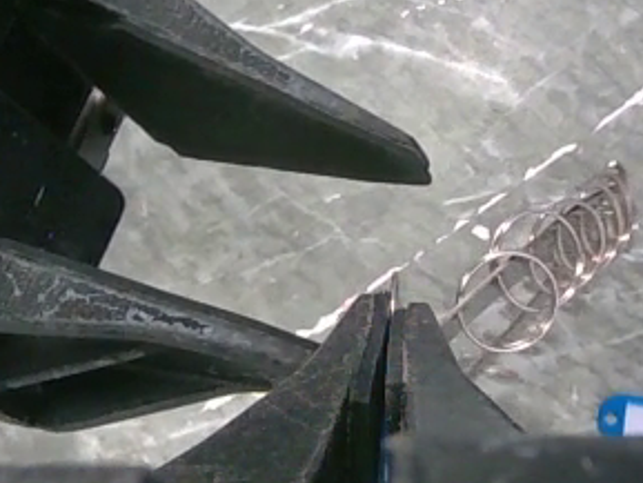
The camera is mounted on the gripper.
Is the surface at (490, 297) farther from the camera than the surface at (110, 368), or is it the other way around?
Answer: the surface at (490, 297)
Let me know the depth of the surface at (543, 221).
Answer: 40.7 centimetres
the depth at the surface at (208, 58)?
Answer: 17.7 centimetres
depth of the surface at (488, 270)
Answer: 40.7 centimetres
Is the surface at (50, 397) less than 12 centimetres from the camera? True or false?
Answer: false
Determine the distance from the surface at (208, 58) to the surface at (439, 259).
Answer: 25.3 centimetres
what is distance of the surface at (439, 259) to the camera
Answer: 41.3 centimetres
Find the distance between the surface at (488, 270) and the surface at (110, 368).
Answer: 24.3 centimetres
